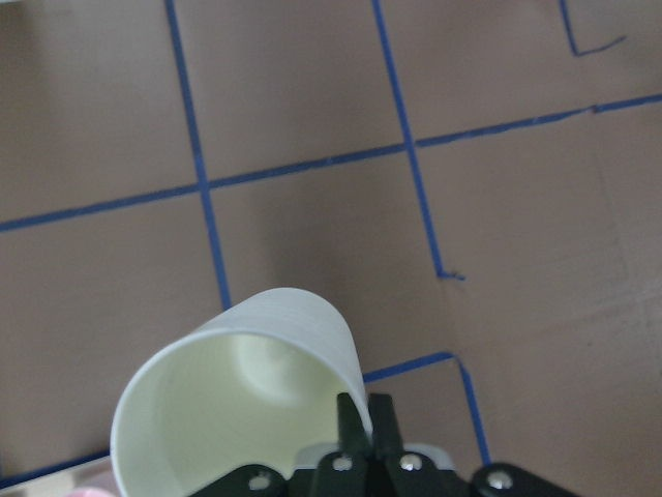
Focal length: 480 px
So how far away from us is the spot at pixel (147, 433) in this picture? about 166 millimetres
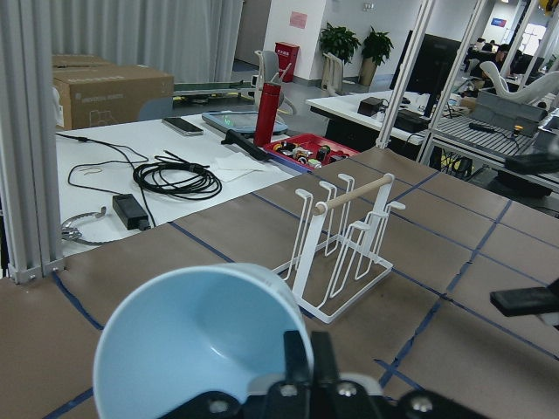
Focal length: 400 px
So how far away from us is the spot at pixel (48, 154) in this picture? about 513 millimetres
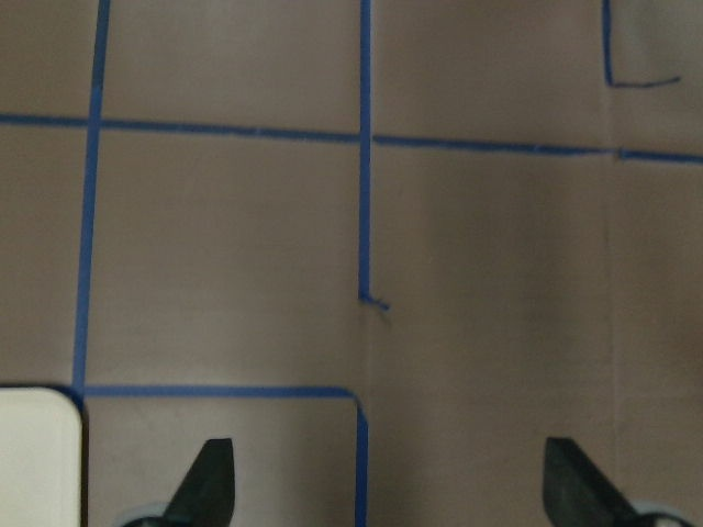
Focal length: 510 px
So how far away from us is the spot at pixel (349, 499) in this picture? about 444 millimetres
